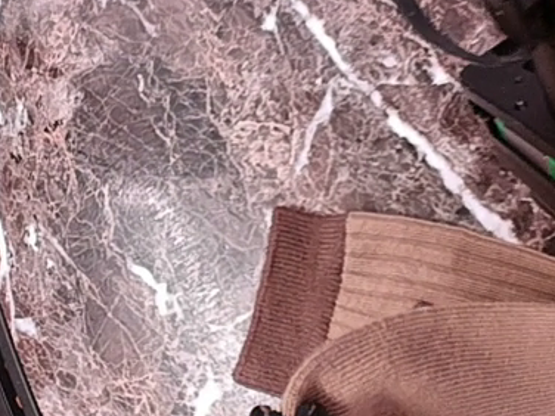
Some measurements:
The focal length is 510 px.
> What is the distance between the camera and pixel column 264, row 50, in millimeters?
roughly 198 mm
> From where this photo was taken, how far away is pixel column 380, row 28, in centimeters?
roughly 18.7 cm
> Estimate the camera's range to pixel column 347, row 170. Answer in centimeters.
roughly 18.3 cm
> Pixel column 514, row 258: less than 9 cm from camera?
no
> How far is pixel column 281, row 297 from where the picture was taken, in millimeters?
roughly 183 mm
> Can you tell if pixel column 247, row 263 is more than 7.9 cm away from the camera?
yes
